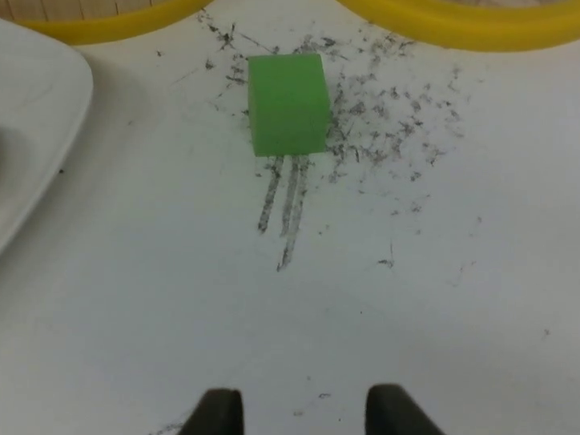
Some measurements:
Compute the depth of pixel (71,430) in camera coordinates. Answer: Approximately 10.8 inches.
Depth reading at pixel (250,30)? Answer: 16.1 inches, roughly.
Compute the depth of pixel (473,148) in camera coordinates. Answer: Pixel (473,148) sits about 14.5 inches away.
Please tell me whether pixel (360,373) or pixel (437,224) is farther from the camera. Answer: Farther: pixel (437,224)
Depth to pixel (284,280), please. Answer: Depth: 12.5 inches.
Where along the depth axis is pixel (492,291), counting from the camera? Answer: The camera is 12.7 inches from pixel (492,291).
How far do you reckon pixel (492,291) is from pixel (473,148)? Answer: The distance is about 3.2 inches.
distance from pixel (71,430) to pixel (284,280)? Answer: They're about 4.2 inches apart.
